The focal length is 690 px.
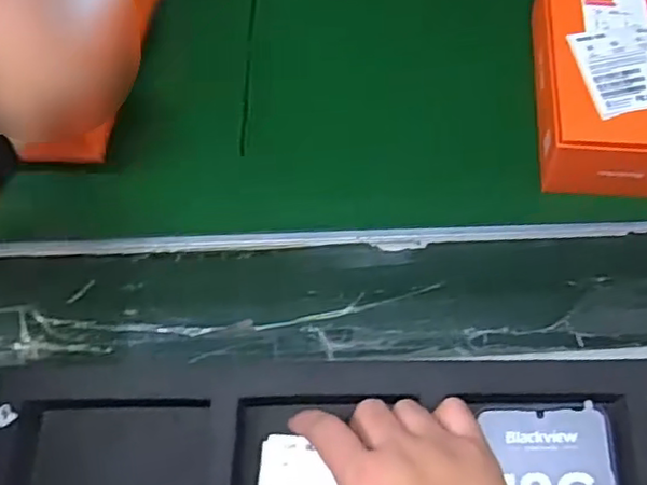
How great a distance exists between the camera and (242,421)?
16.30 inches

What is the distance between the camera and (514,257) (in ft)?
1.493

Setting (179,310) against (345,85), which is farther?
(345,85)

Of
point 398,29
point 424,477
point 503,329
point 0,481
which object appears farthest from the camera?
point 398,29

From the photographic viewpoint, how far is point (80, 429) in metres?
0.405

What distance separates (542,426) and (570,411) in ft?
0.061

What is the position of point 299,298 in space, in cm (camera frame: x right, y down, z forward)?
(-1.5, 3.6, 45.8)

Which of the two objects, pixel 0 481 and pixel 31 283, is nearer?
pixel 0 481

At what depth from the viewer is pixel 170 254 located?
0.486 metres

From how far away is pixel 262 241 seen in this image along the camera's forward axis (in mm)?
500

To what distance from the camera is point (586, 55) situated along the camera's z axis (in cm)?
47.4

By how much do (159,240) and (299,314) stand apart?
119mm

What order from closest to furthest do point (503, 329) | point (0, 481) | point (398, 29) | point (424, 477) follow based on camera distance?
point (424, 477), point (0, 481), point (503, 329), point (398, 29)

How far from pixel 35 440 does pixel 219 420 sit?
100mm

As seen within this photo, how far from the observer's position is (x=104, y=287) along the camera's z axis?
0.477m

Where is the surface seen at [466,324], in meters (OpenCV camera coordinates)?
(0.093, 0.054, 0.443)

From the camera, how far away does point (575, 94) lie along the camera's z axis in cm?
45.7

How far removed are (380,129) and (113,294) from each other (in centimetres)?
34.0

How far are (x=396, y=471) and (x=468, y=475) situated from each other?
34mm

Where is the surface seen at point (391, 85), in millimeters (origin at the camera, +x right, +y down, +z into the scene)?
(70, -159, 700)

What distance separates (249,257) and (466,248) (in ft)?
0.478

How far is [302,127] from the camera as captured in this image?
0.739 metres
